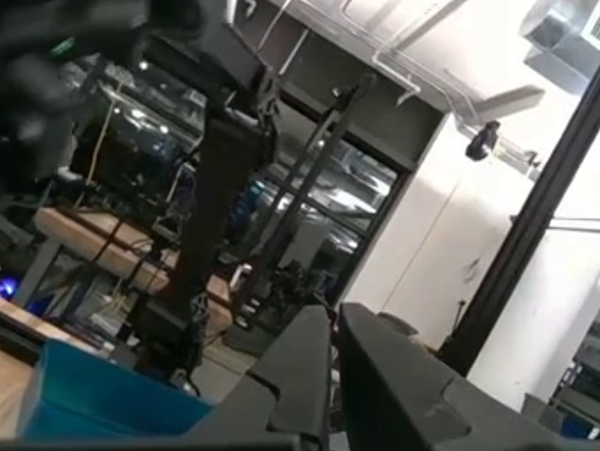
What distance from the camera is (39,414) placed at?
48.8 centimetres

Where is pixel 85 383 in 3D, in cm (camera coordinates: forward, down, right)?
(67.4, 18.9, -25.8)

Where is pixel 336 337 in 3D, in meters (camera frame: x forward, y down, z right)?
(0.094, 0.018, 0.006)

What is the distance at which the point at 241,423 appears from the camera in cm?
6.3

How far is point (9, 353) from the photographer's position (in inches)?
27.97

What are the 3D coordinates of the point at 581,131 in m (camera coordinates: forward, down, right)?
(0.835, -0.137, 0.408)

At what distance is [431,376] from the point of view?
0.075m

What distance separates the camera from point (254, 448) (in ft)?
0.118

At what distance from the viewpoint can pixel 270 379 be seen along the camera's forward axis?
0.240 ft

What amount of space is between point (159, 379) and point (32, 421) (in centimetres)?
26.7

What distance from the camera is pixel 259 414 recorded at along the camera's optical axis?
0.064 metres

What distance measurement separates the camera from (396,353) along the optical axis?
3.22 inches

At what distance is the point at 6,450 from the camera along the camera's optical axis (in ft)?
0.115
